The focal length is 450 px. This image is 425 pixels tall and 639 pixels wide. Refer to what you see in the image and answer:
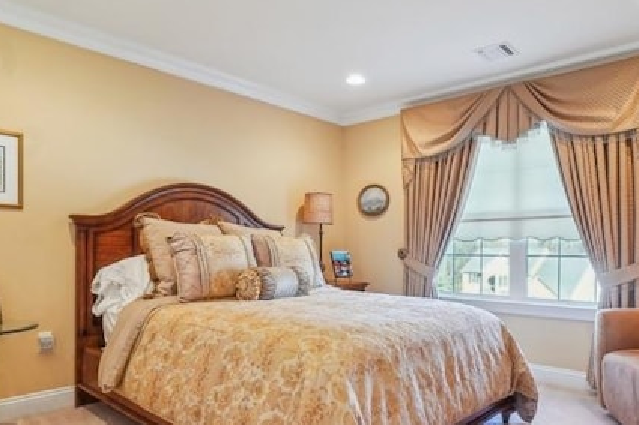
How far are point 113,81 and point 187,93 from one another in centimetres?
57

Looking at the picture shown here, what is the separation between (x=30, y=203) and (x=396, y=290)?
3115 millimetres

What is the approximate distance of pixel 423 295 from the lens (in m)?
4.20

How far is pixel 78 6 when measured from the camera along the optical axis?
301 cm

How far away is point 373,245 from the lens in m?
4.77

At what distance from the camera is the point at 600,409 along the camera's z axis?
287 centimetres

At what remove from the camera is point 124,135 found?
138 inches

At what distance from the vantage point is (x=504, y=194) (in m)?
3.96

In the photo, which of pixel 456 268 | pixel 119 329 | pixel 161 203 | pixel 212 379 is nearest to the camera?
pixel 212 379

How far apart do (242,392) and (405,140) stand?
3.19 m

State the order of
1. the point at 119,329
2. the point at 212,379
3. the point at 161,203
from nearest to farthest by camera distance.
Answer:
1. the point at 212,379
2. the point at 119,329
3. the point at 161,203

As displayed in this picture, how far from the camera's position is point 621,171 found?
124 inches

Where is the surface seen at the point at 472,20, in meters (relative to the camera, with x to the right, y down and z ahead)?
(1.00, -1.24, 2.97)

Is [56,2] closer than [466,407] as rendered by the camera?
No

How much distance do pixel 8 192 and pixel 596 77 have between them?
4099 millimetres

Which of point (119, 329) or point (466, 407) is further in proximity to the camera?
point (119, 329)

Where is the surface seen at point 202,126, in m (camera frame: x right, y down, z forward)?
(-0.97, -0.70, 3.96)

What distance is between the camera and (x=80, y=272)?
319 cm

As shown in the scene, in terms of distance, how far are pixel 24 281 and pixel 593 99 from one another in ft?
13.5

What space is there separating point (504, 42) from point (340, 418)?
2867mm

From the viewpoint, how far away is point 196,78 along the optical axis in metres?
3.92

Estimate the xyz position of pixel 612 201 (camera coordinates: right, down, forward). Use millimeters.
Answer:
(2143, -75, 3179)

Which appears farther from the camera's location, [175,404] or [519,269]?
[519,269]
